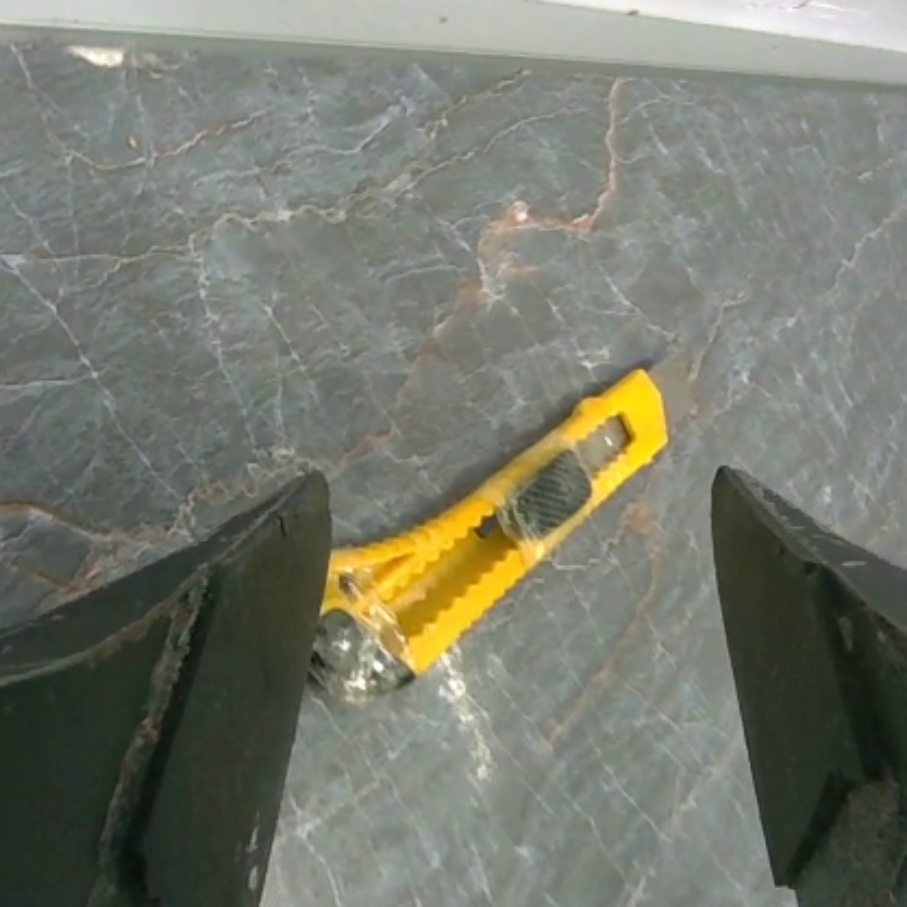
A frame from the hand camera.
How far are the gripper fingertips from the yellow utility knife seen at x=501, y=533 (inches)?
=> approx. 2.0 inches
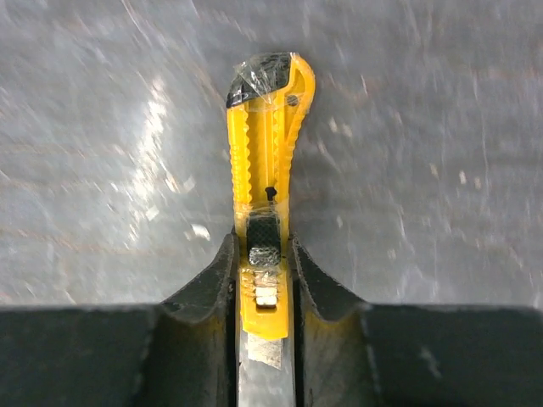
How far are the gripper fingertips from the knife seen at x=265, y=153 (inches)?
=> approx. 1.7 inches
